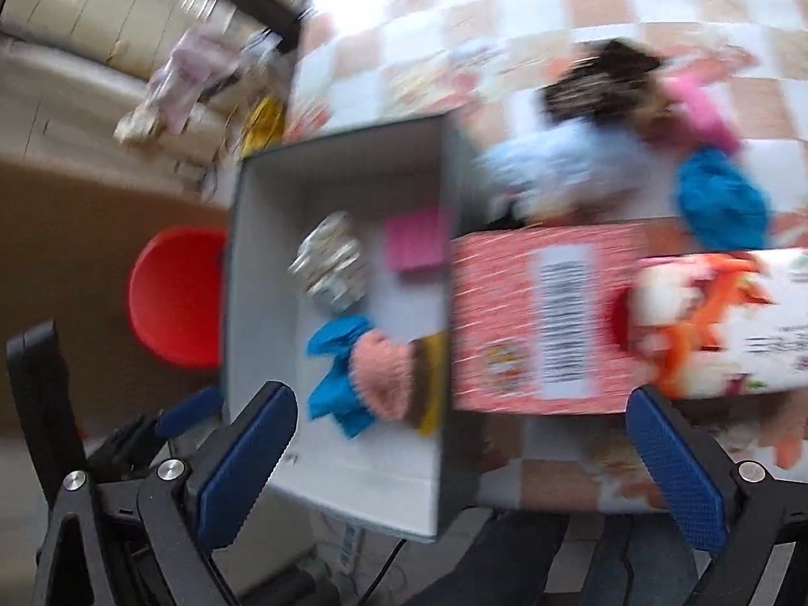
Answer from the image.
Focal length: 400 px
I need the width of the red carton at (535, 297). [mm] Tell me briefly. 67mm
